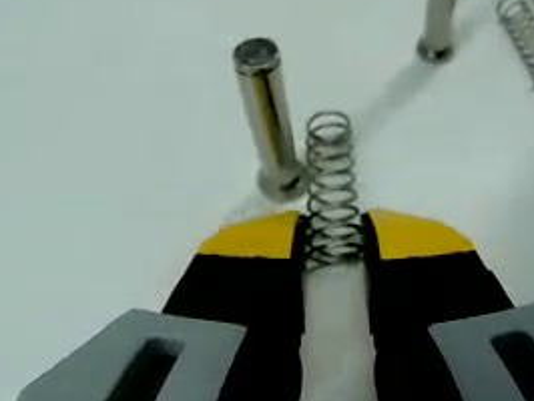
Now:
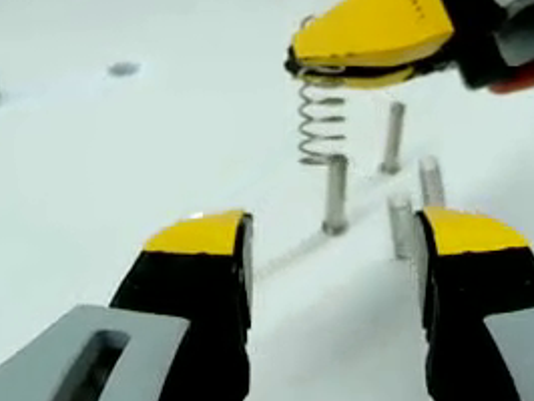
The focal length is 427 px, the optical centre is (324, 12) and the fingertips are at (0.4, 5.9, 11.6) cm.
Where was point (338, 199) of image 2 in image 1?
[443, 2]
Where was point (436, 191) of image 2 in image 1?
out of view
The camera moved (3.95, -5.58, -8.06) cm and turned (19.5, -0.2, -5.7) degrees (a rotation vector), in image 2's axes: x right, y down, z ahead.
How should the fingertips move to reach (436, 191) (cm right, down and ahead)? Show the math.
Same point in image 1: out of view, so can't triangulate
Depth by eye ≈ 27.6 cm
Right of the camera ≈ 7.9 cm
Down from the camera ≈ 12.7 cm
From the fingertips = (right, down, depth) - fingertips = (7.9, 12.7, 27.6) - (0.4, 5.9, 11.6) = (7.5, 6.8, 16.0) cm
Between the fingers? no
